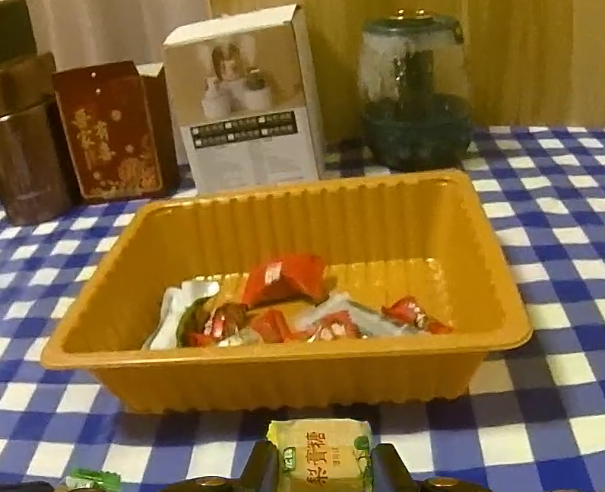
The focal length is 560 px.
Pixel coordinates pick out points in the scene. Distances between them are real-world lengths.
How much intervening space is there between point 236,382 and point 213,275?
7.03 inches

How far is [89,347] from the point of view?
33.8 cm

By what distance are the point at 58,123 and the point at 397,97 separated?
1.270 feet

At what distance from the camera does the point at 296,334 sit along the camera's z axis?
363mm

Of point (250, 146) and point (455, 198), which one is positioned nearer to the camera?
point (455, 198)

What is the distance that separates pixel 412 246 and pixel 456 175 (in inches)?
2.66

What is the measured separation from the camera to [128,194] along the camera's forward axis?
25.42 inches

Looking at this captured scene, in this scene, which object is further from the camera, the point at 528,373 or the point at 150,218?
the point at 150,218

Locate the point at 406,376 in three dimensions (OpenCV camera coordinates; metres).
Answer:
(0.056, 0.070, 0.300)

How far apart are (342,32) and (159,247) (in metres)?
0.359

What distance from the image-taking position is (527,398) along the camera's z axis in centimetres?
30.9

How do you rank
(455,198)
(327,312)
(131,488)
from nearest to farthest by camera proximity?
(131,488) < (327,312) < (455,198)

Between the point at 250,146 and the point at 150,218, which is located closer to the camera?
the point at 150,218

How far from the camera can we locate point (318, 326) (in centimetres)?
35.9

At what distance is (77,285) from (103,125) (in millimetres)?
202

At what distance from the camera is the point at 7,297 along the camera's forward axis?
1.625 ft

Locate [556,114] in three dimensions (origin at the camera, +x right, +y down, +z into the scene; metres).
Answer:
(0.332, -0.182, 0.689)

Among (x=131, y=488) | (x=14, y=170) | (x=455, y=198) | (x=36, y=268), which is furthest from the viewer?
(x=14, y=170)

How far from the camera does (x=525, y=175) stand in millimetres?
577

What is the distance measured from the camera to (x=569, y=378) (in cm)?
31.6

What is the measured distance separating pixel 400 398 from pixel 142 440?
0.522 feet

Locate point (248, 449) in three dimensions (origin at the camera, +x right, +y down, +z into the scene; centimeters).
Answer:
(-3.1, 11.4, 30.6)

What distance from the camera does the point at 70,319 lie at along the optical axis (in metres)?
0.335
